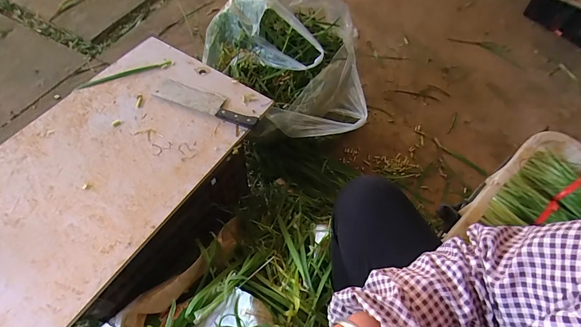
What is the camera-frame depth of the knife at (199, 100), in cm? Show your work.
Edge pixels: (157, 84), (258, 120)
Real span across the line of sight ≈ 25.0 cm
Span in pixels = sqrt((258 - 157)^2 + (120 - 84)^2) = 107 px
Focal length ≈ 320 px
Depth = focal length * real span / span in pixels = 320 * 25.0 / 107 = 74.8 cm
